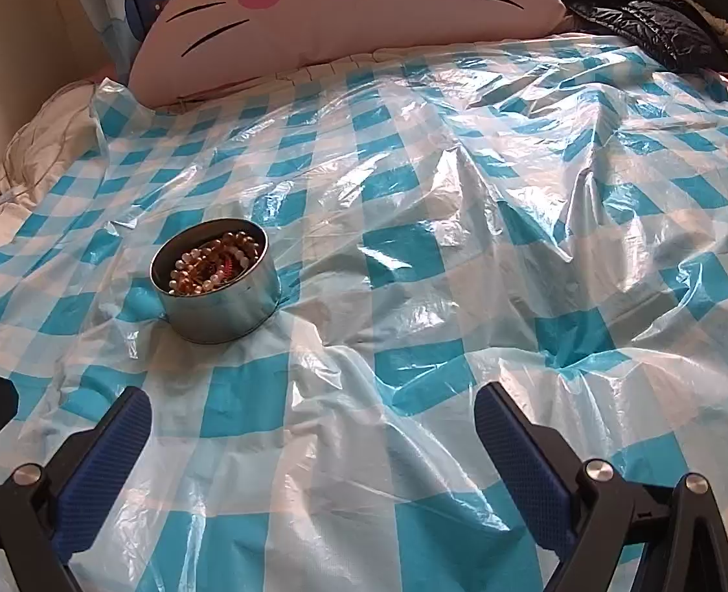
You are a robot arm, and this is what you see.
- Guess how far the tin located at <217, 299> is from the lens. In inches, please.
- ~10.2 in.
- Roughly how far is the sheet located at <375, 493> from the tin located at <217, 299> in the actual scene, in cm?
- ~16.7 cm.
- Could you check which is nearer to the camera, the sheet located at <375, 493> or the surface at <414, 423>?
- The sheet located at <375, 493>.
